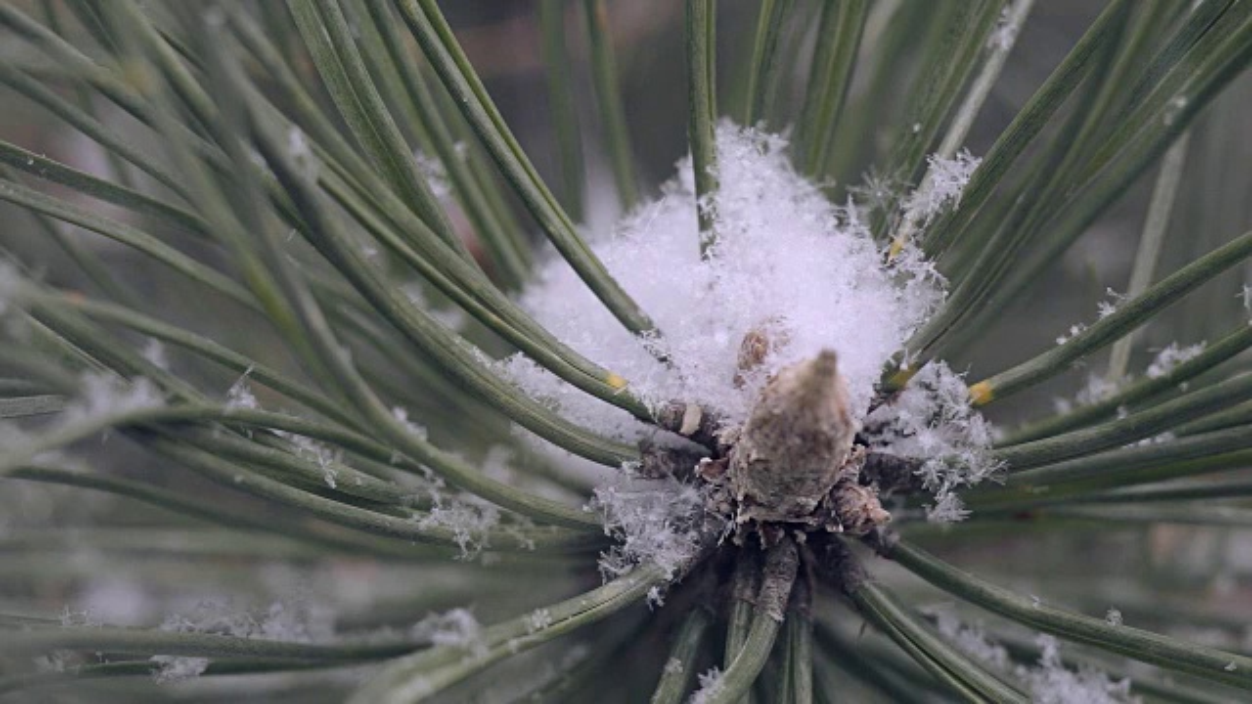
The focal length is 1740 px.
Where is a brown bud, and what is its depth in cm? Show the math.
Position in the image: (793, 442)
Opposite edges: (760, 519), (834, 352)
Apparent size = sqrt((834 - 760)^2 + (519 - 352)^2) = 183 px
Actual size: about 1.2 cm
Depth = focal length * actual size / apparent size = 1740 * 1.2 / 183 = 11.4 cm
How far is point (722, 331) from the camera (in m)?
0.129
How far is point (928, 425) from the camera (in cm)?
12.6
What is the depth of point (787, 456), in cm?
11.5
